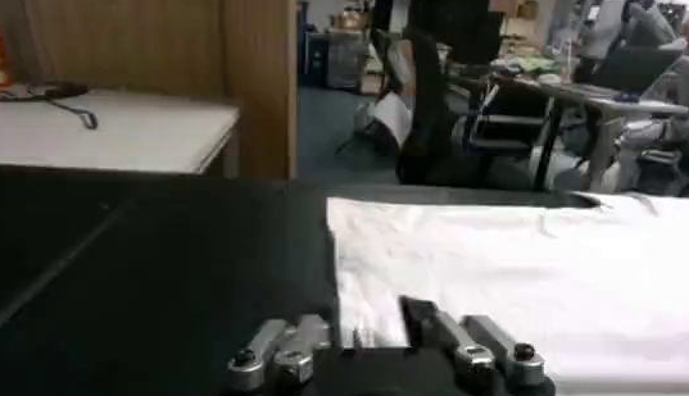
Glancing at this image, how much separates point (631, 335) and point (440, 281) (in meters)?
0.15

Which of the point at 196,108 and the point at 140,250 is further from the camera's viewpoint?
the point at 196,108

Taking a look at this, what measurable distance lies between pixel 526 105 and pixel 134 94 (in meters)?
3.89

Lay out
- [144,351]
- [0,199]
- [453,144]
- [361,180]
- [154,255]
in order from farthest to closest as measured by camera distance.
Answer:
[361,180]
[453,144]
[0,199]
[154,255]
[144,351]

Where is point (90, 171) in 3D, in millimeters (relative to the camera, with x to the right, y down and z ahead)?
(-339, -36, 569)

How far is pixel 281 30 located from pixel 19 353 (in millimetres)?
825

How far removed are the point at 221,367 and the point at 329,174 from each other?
9.312ft

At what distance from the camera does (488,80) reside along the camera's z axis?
2.29 metres

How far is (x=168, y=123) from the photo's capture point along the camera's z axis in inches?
34.20

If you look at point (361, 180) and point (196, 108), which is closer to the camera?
point (196, 108)

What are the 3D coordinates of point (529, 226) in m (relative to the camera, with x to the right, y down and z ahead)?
(0.218, 0.033, 0.495)

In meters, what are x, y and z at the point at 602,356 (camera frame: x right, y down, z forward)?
(0.183, 0.113, 0.292)

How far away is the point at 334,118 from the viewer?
187.66 inches

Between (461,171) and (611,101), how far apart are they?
628 millimetres

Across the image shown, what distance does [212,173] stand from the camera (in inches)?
44.25

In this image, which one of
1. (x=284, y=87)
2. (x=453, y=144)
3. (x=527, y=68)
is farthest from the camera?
(x=527, y=68)

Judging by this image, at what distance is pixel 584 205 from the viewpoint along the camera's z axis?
569 millimetres

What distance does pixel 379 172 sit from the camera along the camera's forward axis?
3189 millimetres

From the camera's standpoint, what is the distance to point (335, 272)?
384 millimetres

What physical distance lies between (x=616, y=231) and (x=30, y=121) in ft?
3.22

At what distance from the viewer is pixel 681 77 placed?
193.3 centimetres

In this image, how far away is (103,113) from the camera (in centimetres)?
90.4

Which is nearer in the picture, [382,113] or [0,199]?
[0,199]
